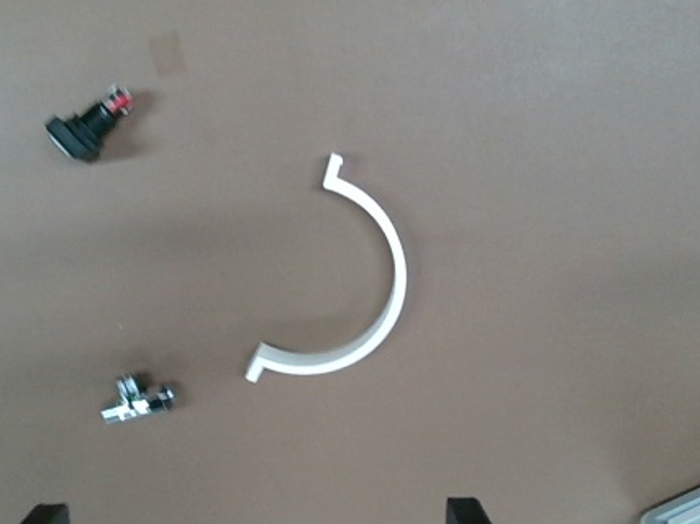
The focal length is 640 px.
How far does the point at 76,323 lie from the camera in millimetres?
518

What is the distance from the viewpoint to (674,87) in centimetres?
48.2

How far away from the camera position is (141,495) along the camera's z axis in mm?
554

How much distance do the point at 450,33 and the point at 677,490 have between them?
425 mm

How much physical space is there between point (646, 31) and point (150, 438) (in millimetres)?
507

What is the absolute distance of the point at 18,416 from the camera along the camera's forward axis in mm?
536

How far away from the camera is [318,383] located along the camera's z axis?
53.1 cm

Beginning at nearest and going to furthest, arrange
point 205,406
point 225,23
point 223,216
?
1. point 225,23
2. point 223,216
3. point 205,406

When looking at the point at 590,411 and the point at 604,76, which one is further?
the point at 590,411

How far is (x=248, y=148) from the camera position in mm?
488

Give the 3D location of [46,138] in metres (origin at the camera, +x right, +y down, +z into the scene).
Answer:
(-0.239, -0.097, 0.483)

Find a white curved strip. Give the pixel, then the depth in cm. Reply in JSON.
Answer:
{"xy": [399, 287], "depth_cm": 49.6}

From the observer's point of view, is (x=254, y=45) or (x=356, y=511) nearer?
(x=254, y=45)

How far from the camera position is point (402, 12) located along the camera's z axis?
1.535ft

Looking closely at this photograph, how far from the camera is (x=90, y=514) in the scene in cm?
55.8

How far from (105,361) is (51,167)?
166mm

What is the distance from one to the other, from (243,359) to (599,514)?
337 mm

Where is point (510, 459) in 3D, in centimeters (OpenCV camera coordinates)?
(13.6, 16.9, 54.8)
